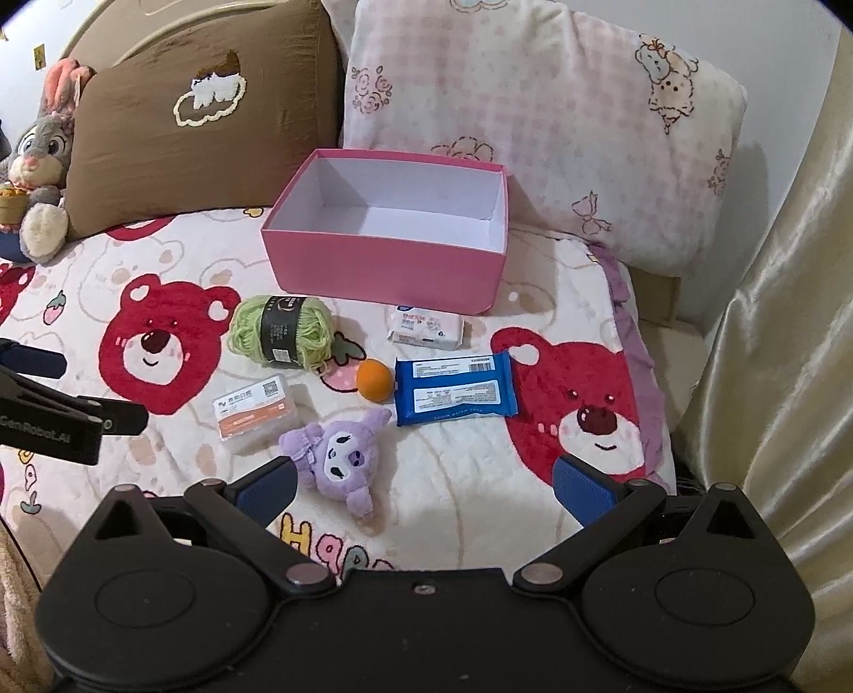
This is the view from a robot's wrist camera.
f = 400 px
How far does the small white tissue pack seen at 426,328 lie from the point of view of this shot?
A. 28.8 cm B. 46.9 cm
B
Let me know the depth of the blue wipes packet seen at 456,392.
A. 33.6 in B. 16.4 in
B
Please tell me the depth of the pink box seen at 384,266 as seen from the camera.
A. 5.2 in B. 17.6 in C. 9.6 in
B
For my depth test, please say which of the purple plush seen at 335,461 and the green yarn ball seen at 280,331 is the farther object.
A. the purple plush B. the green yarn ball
B
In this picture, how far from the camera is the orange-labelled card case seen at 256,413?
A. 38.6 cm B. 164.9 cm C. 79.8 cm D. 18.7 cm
A
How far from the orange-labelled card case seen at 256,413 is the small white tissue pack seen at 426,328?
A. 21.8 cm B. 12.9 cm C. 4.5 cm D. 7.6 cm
A
